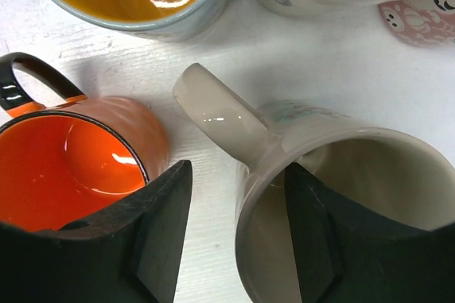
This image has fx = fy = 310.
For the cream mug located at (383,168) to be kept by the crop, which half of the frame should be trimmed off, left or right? left
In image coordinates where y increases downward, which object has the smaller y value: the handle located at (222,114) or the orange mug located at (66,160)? the handle
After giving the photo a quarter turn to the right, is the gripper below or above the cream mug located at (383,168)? above
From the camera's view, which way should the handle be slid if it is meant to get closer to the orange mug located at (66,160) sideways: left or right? left
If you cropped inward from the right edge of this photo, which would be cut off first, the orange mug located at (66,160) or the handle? the handle
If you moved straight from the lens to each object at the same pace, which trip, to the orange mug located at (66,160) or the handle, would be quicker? the handle
